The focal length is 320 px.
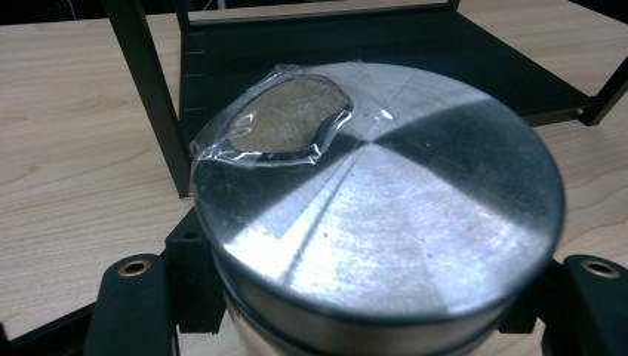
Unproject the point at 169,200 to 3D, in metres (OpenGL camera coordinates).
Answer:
(-0.070, -0.011, -0.156)

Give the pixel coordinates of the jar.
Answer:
[378,215]

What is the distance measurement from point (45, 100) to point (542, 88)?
32.8cm

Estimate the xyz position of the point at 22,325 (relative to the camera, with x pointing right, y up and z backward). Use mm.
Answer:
(-105, -53, -116)

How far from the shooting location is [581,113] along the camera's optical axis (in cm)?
21.2

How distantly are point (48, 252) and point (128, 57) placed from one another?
94 mm

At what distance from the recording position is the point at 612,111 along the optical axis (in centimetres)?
22.2

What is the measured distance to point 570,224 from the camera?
0.508 feet

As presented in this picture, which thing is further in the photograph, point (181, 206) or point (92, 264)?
point (181, 206)

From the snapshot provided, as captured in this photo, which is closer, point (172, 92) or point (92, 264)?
point (92, 264)

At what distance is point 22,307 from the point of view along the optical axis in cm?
12.0

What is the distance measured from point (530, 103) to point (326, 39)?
0.15 metres

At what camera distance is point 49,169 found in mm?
166

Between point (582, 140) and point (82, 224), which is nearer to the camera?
point (82, 224)

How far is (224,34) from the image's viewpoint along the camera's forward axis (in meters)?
0.26

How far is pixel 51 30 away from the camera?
28.3 cm

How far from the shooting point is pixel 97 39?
0.27 m

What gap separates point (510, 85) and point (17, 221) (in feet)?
0.94
